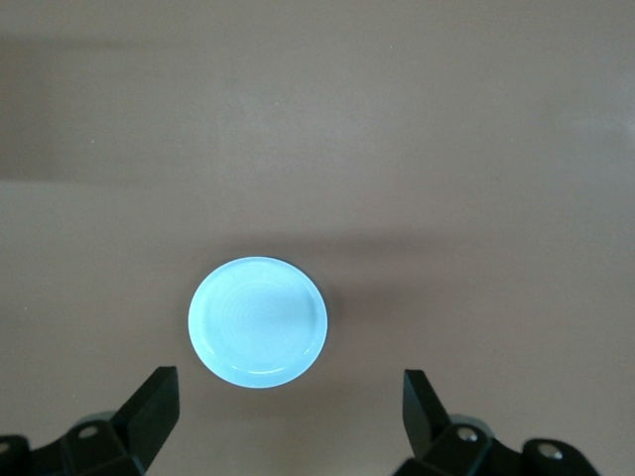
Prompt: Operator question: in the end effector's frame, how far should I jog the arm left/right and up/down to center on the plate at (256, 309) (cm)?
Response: Move 7.2cm left and 7.6cm down.

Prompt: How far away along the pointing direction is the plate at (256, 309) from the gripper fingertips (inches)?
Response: Roughly 13.8in.

